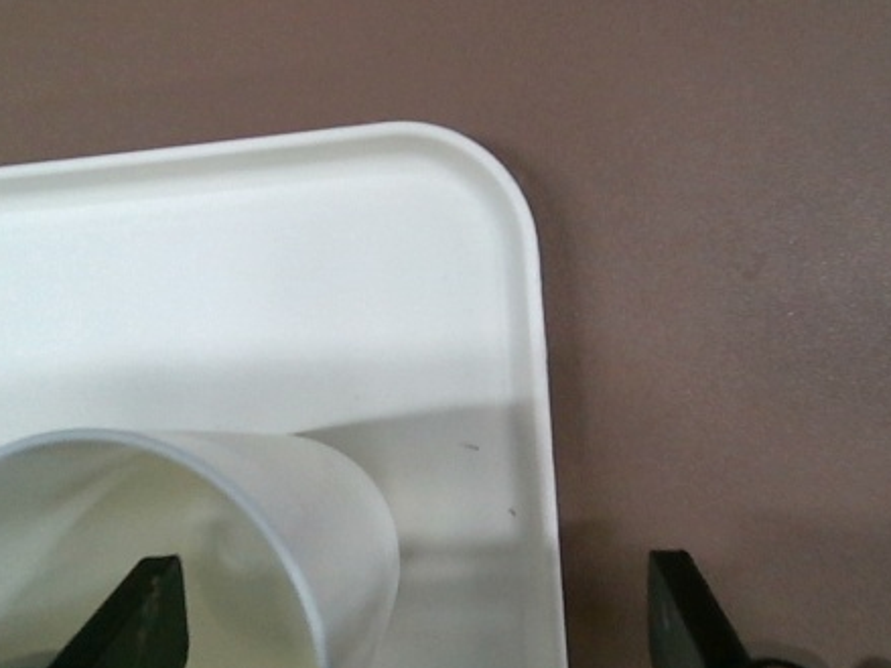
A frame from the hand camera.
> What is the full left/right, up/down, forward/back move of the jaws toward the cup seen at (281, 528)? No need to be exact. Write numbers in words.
left: eighteen millimetres / up: twenty-seven millimetres / back: forty-one millimetres
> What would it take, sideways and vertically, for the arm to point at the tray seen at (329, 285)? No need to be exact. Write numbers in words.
left: twenty-three millimetres / up: fifty-four millimetres
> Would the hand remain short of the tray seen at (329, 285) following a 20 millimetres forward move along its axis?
yep
